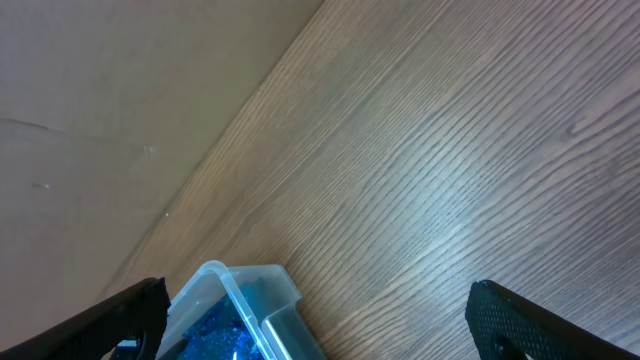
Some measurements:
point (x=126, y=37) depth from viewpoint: 15.4 in
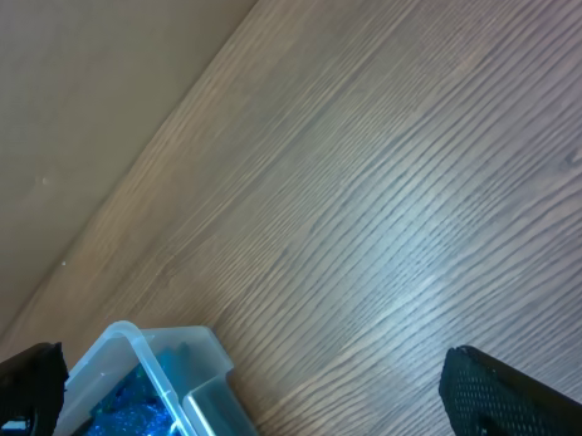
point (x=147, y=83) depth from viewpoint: 19.7 in
